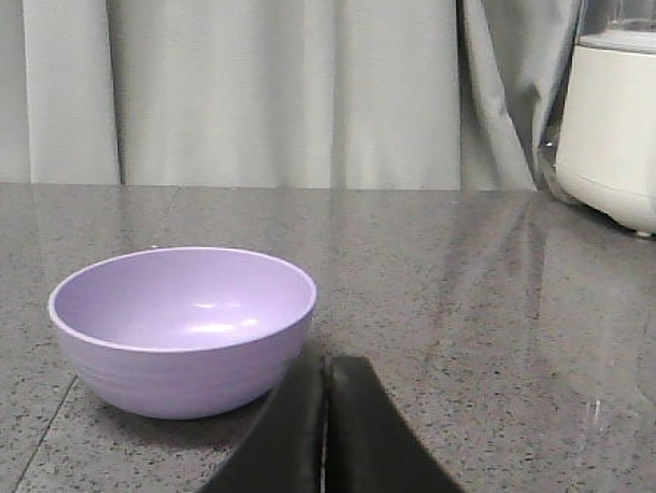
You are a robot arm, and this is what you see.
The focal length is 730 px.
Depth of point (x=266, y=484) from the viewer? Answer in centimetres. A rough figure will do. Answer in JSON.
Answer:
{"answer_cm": 8}
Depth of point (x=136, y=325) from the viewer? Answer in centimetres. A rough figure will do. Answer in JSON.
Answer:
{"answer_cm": 42}
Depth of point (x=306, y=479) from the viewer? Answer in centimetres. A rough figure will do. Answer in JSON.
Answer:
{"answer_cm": 8}
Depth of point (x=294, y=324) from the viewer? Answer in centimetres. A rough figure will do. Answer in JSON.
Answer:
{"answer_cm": 35}
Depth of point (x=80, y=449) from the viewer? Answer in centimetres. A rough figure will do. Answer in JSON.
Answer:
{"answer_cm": 35}
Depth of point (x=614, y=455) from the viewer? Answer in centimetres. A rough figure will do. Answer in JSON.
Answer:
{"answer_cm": 36}
